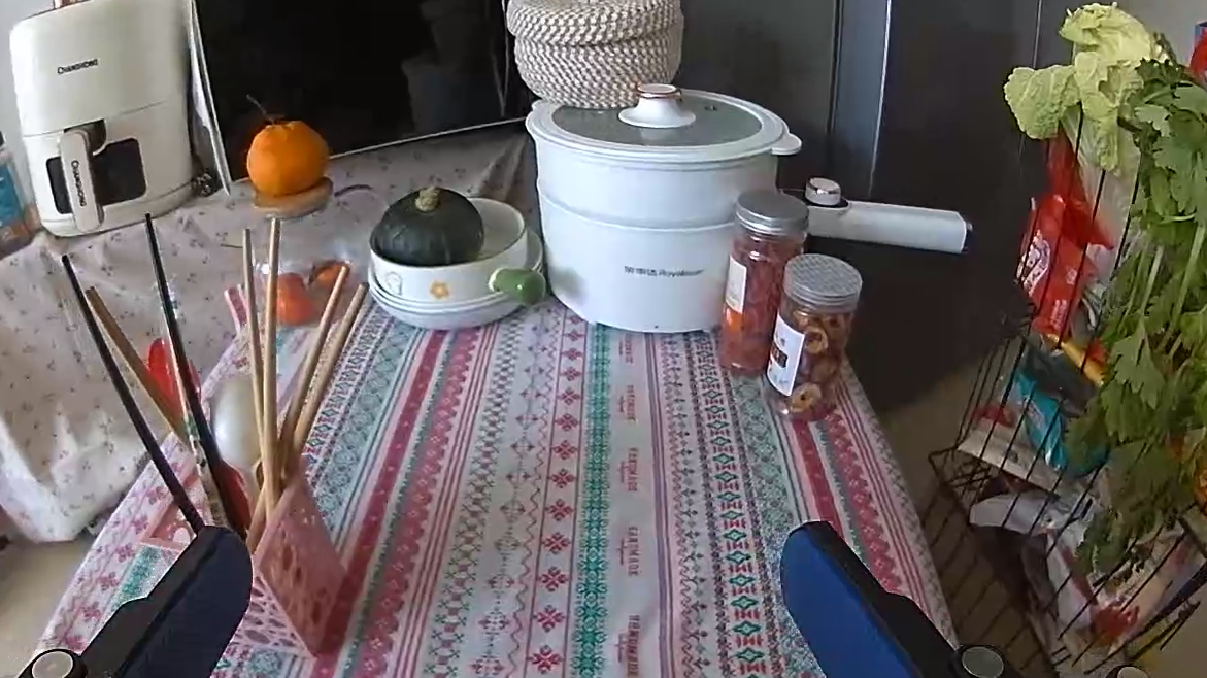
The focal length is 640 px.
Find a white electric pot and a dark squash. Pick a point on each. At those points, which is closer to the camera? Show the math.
White electric pot: at (638, 188), depth ≈ 46.4 cm
Dark squash: at (432, 225), depth ≈ 55.6 cm
Compare the depths: 46.4 < 55.6
Closer: white electric pot
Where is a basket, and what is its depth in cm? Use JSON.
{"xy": [593, 38], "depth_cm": 48.5}
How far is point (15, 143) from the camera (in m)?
0.590
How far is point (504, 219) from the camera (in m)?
0.605
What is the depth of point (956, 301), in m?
0.799
